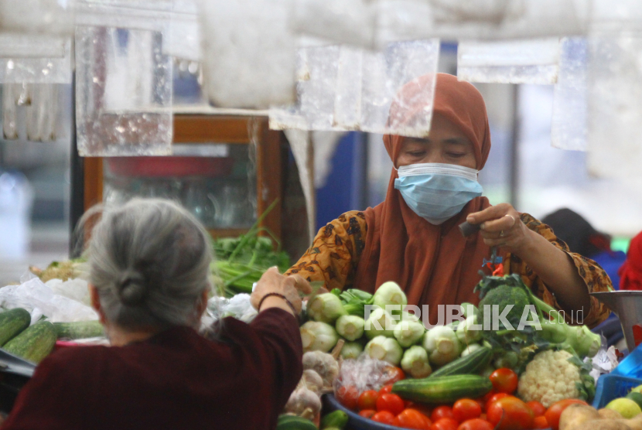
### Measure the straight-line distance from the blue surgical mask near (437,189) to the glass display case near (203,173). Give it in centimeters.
182

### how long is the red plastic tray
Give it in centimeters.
46

